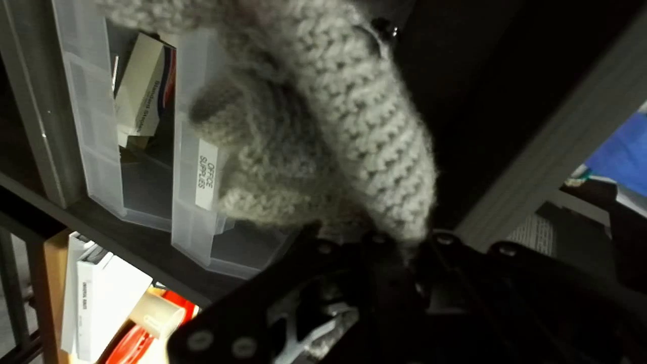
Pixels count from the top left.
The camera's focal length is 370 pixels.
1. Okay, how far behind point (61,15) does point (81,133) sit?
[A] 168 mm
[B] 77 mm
[B] 77 mm
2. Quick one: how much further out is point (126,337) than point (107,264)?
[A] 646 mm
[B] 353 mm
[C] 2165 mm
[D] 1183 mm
[B] 353 mm
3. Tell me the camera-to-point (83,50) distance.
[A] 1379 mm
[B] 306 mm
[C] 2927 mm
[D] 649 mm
[B] 306 mm
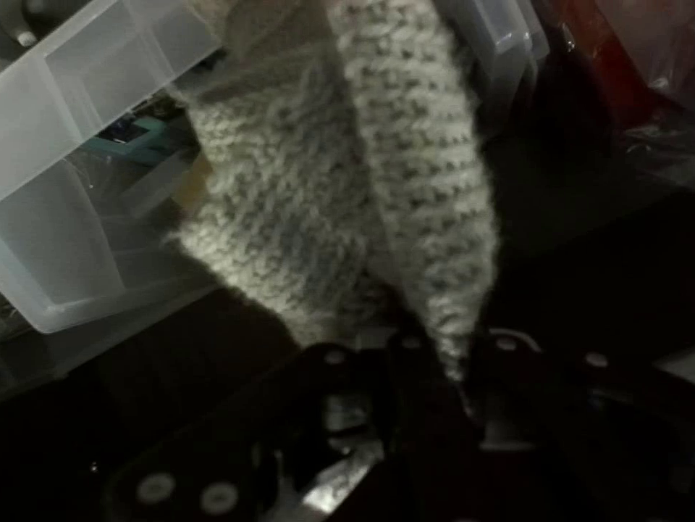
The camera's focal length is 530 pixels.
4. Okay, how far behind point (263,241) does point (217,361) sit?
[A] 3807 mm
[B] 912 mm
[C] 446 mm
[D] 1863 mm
[C] 446 mm
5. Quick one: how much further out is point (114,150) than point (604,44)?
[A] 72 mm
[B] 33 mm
[A] 72 mm
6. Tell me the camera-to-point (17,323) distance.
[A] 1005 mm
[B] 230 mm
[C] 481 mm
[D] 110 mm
[C] 481 mm
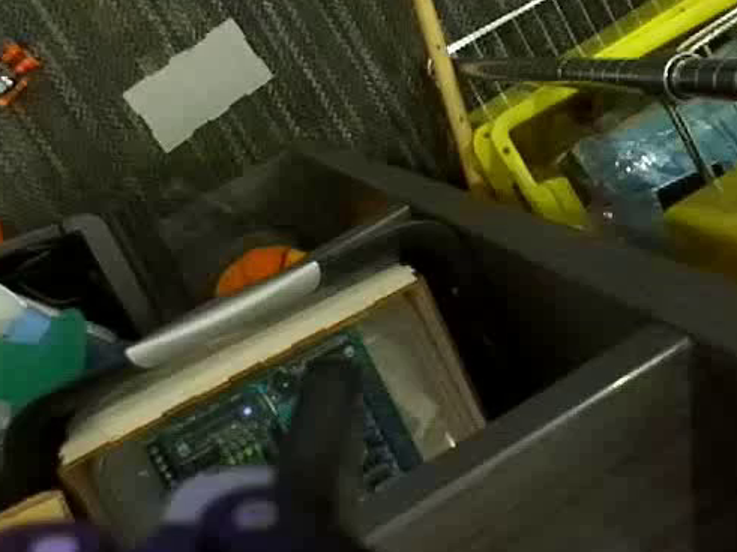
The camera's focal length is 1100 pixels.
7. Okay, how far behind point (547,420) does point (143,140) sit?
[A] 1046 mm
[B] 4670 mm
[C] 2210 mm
[A] 1046 mm
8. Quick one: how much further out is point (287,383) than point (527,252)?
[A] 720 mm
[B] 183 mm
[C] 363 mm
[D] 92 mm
[D] 92 mm
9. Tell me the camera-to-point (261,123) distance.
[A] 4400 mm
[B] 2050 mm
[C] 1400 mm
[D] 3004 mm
[C] 1400 mm
